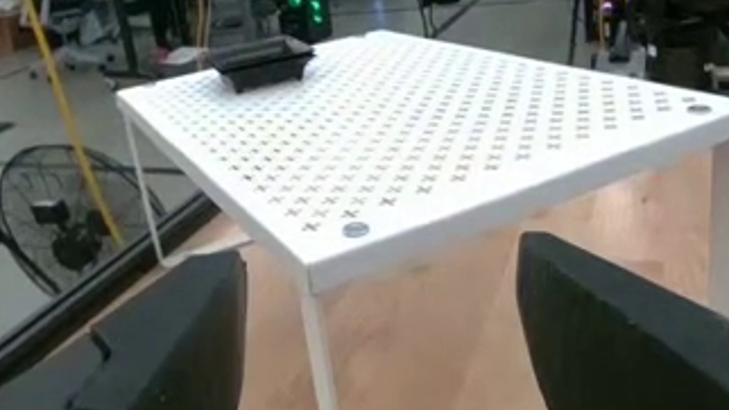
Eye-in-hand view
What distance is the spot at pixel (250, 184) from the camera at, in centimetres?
29.7 centimetres.
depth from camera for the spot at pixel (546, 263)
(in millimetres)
97 millimetres.
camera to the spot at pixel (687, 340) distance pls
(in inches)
2.9 inches.
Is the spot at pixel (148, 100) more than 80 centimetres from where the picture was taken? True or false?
False.
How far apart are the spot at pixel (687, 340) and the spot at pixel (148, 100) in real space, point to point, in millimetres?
419 millimetres.
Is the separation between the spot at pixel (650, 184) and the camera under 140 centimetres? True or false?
True.
